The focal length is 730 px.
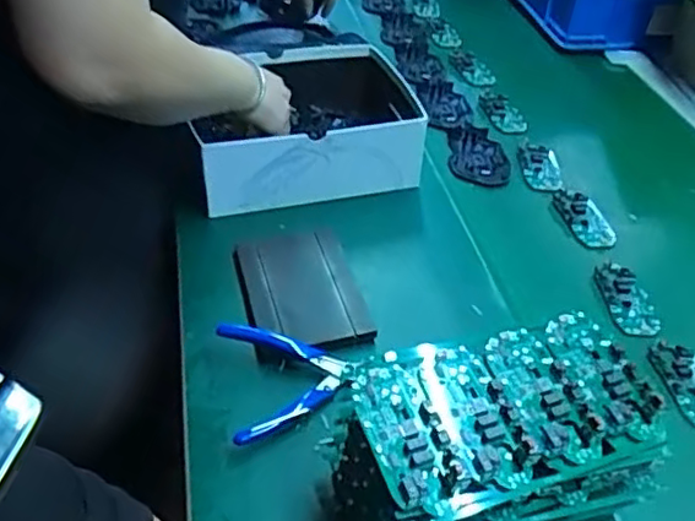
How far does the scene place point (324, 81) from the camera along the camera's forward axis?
2.656 ft

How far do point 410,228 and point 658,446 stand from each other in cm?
35.3

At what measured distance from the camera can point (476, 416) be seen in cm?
43.6

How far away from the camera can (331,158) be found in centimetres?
70.5

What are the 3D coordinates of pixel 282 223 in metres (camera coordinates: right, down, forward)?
(-0.064, -0.036, 0.716)

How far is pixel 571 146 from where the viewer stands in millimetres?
961

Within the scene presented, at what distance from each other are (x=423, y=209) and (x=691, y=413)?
1.054ft

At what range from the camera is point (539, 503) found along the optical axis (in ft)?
1.414

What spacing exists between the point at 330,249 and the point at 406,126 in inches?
5.68

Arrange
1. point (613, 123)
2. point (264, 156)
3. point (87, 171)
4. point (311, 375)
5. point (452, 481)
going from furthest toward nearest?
point (613, 123), point (87, 171), point (264, 156), point (311, 375), point (452, 481)

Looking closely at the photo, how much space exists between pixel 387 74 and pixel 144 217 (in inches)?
11.92

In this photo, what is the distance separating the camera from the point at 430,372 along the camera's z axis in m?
0.457

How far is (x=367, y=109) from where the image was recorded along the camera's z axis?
31.30 inches

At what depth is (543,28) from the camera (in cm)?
109.8

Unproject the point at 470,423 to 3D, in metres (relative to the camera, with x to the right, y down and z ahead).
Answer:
(0.074, 0.098, 0.435)

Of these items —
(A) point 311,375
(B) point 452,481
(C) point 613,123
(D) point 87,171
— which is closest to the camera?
(B) point 452,481

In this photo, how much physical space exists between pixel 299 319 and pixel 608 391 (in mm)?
269

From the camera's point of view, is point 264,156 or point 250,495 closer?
point 250,495

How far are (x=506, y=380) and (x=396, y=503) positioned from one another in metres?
0.107

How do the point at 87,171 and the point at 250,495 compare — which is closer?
the point at 250,495

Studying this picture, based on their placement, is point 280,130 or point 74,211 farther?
point 74,211

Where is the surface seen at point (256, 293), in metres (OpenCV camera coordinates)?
(-0.081, 0.029, 0.651)

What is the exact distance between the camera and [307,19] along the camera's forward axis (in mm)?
998
